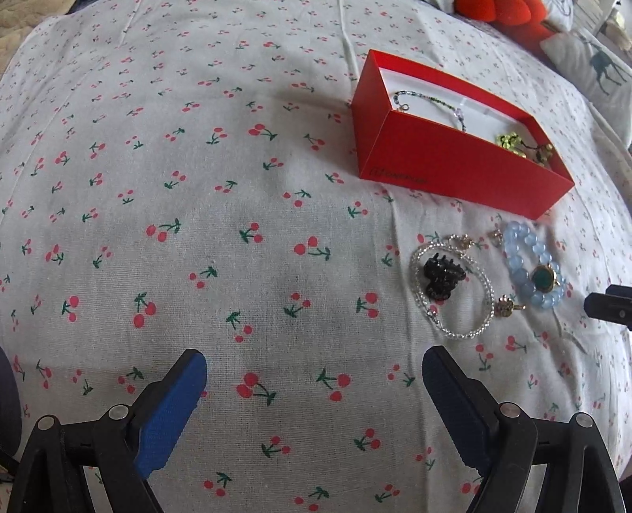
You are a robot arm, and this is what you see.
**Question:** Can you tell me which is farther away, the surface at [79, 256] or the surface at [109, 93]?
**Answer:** The surface at [109, 93].

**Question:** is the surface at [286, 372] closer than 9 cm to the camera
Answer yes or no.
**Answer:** No.

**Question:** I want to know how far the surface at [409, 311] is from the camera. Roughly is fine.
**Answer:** 15 cm.

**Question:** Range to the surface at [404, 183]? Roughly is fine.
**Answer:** 19 cm.

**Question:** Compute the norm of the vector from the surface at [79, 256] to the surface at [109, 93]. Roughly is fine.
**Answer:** 17 cm.

